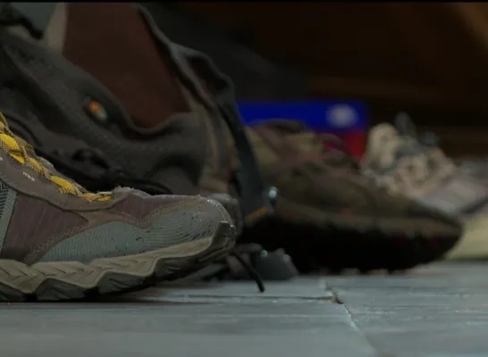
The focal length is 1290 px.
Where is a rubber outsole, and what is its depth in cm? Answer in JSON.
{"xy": [349, 246], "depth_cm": 117.8}
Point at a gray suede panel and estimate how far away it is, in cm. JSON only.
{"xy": [138, 236], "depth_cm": 83.0}
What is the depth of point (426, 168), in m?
1.570
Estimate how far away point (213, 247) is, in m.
0.832
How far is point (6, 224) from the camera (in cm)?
83.3
